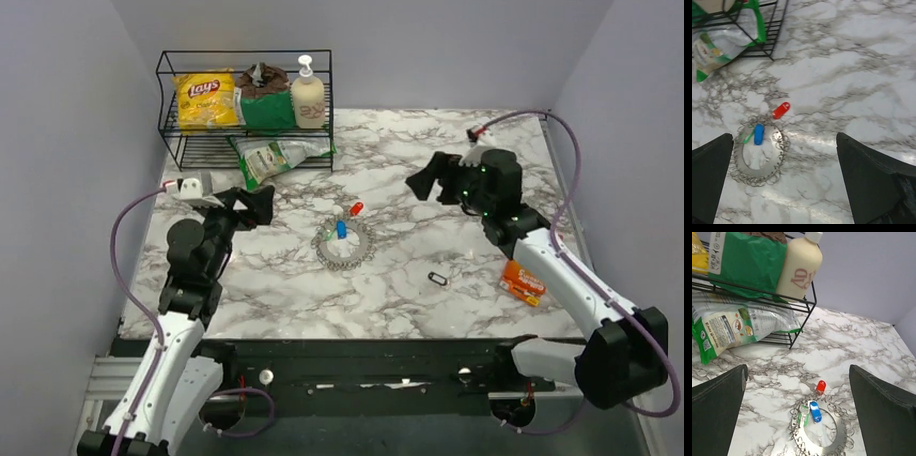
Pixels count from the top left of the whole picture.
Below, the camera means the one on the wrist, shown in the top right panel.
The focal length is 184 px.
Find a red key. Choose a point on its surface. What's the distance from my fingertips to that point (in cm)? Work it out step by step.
Where the fingertips would meet: at (783, 137), depth ≈ 14.9 cm
Red key: at (781, 110), depth ≈ 40.8 cm
Ahead = object depth - fingertip depth = 40.8 - 14.9 = 25.9 cm
Right of the fingertips ≈ -1.5 cm
Down from the fingertips ≈ -2.5 cm
Distance = √(ahead² + right² + down²) = √(25.9² + (-1.5)² + (-2.5)²) = 26.1 cm
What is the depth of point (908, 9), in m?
0.341
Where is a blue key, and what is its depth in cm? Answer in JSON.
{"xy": [758, 134], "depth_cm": 41.3}
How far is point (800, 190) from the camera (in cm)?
34.6
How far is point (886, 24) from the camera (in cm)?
35.2
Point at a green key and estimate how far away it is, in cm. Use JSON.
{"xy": [747, 136], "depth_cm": 43.2}
